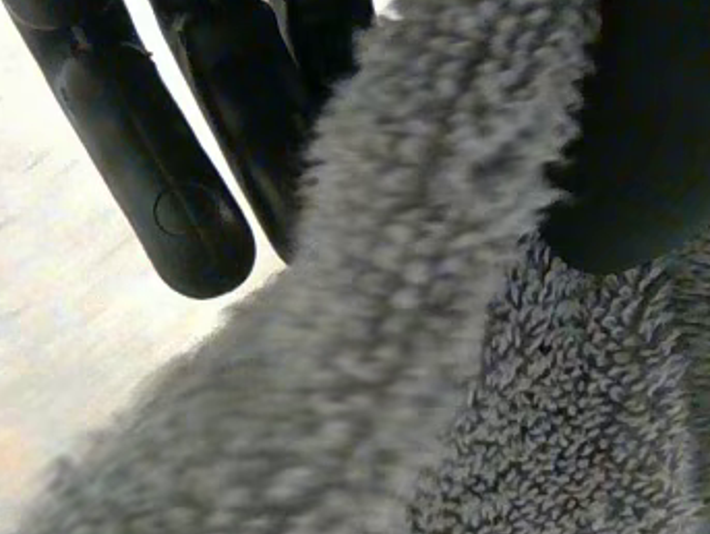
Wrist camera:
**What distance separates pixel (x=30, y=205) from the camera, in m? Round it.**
0.58 metres.

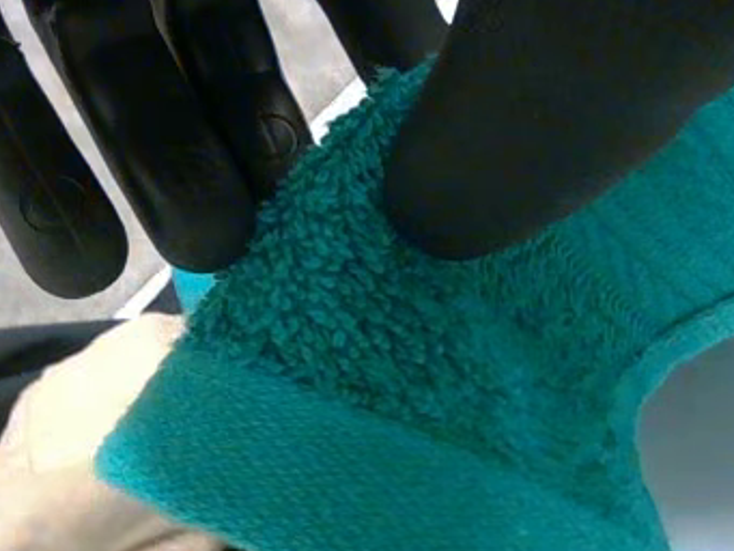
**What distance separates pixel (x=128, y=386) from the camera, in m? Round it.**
0.29 metres.

